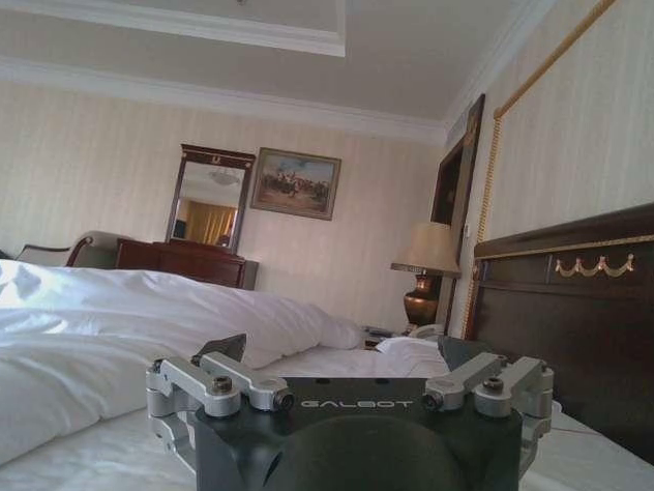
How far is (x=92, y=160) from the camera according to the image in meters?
4.045

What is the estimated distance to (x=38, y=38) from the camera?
353.9 cm

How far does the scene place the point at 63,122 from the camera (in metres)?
4.082

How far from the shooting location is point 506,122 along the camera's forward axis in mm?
2191

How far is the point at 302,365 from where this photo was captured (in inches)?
56.35

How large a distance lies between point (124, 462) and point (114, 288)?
37.8cm

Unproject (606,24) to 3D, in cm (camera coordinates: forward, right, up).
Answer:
(135.3, 93.0, 73.5)

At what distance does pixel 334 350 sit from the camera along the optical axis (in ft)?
5.779

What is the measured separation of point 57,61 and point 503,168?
427.6 cm

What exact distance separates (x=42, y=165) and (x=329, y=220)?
2.968m

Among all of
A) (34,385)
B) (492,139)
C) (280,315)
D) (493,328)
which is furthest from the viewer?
(492,139)

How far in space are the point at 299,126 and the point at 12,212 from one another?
119.01 inches

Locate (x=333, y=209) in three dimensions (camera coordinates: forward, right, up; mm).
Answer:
(3893, 64, 342)

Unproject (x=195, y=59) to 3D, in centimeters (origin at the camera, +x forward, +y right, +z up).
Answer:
(344.6, -112.7, 158.9)

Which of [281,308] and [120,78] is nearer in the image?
[281,308]

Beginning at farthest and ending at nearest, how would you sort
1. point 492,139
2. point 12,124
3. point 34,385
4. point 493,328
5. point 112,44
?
point 12,124 → point 112,44 → point 492,139 → point 493,328 → point 34,385

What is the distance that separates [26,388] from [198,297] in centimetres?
47.8

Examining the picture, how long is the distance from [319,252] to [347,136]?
1.156 metres

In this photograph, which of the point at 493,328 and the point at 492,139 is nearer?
the point at 493,328

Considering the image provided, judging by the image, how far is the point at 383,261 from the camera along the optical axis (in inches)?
150.95

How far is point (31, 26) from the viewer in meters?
3.345

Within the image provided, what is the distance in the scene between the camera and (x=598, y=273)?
107.3 centimetres

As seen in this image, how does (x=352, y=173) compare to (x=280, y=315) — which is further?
(x=352, y=173)
